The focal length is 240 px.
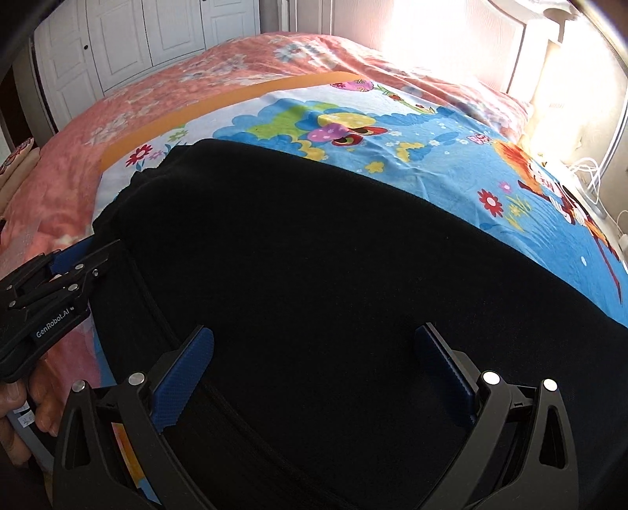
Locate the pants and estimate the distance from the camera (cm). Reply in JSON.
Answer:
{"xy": [334, 255], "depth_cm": 13.0}

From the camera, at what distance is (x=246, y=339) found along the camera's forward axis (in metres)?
0.109

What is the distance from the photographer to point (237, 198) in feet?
0.497

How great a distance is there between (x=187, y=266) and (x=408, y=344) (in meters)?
0.129

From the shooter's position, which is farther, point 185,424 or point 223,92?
point 223,92

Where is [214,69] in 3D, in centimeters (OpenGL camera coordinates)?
(-36.3, 68.4, -61.0)

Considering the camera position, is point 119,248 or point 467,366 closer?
point 467,366

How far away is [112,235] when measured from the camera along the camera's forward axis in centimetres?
14.0

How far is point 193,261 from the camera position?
0.431 ft

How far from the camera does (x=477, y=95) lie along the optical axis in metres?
0.366

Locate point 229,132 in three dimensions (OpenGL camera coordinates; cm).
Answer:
(-11.2, 16.5, -26.7)

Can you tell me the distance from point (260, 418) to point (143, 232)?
0.141 metres

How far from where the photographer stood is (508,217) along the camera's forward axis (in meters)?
0.175

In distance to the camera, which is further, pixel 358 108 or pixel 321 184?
pixel 358 108

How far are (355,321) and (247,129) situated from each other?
0.276 meters

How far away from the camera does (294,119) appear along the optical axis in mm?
287

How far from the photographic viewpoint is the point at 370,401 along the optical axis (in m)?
0.093

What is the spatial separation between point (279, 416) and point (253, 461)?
0.026 metres
